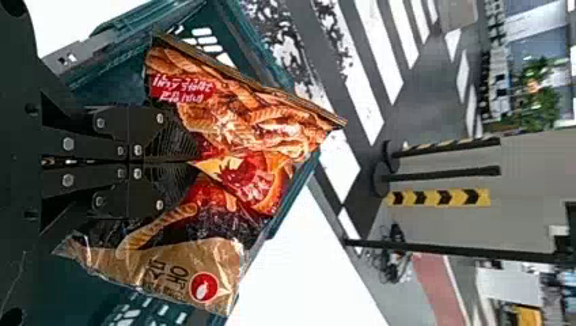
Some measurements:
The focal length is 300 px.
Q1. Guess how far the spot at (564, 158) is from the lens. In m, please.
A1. 2.11 m.

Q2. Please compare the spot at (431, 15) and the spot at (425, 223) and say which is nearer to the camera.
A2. The spot at (425, 223) is in front.

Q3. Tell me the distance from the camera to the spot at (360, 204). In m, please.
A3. Estimated at 2.31 m.

